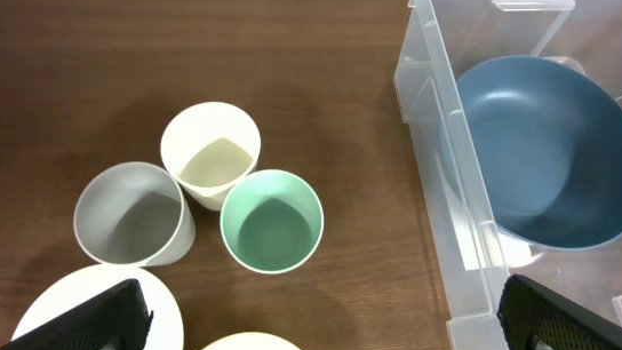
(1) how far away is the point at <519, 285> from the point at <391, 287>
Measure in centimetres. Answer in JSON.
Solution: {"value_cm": 27.3}
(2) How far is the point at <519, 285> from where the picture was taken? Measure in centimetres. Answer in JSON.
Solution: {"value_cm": 8.6}
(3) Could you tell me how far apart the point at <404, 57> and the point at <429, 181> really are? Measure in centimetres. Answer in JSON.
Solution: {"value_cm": 12.5}
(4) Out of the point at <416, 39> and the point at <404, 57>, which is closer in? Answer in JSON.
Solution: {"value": "point at <416, 39>"}
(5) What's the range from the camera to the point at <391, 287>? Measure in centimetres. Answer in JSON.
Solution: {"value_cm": 34.6}
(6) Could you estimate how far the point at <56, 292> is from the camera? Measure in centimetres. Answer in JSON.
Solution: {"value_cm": 28.8}
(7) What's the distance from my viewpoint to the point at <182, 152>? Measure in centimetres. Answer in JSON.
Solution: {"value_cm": 32.6}
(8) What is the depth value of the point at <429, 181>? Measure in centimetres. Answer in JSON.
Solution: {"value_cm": 36.6}
